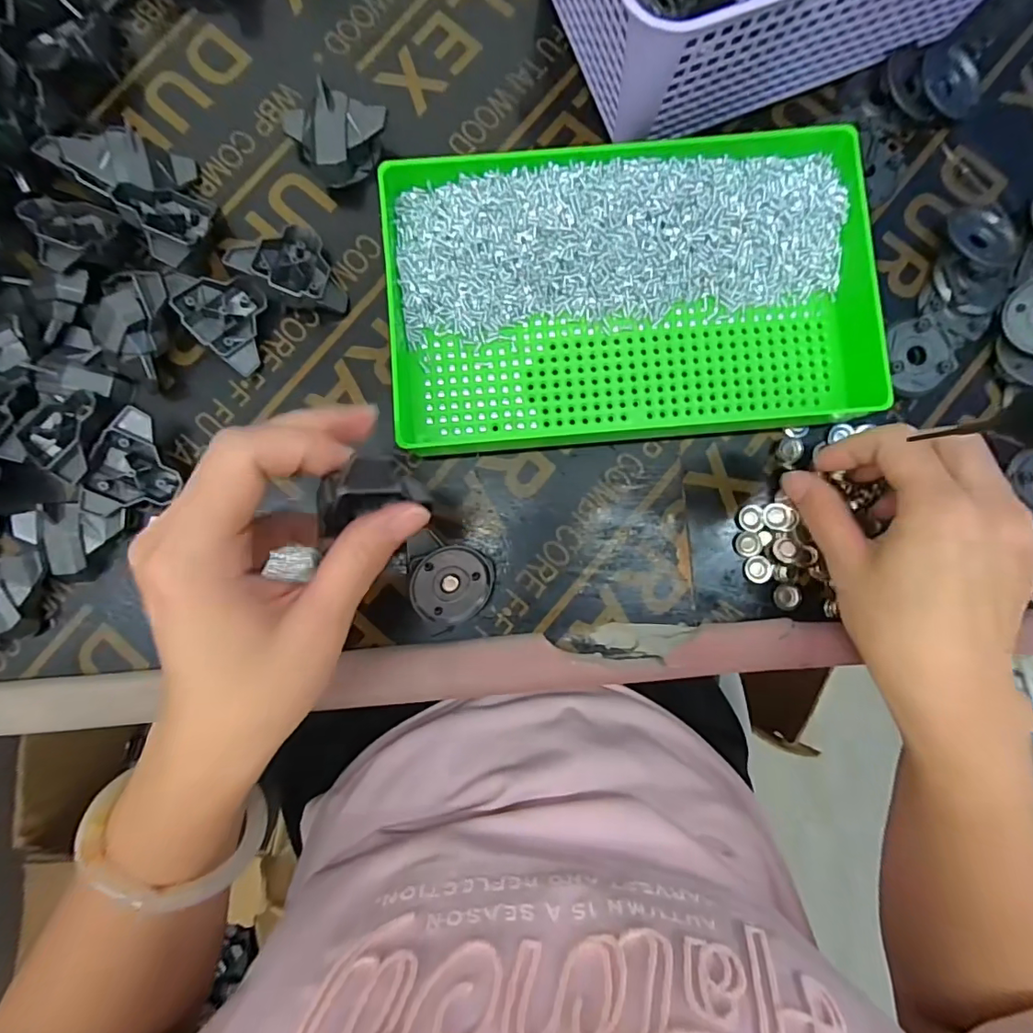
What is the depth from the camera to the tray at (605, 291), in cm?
27.5
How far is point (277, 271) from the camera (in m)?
0.266
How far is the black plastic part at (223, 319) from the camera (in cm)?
28.4
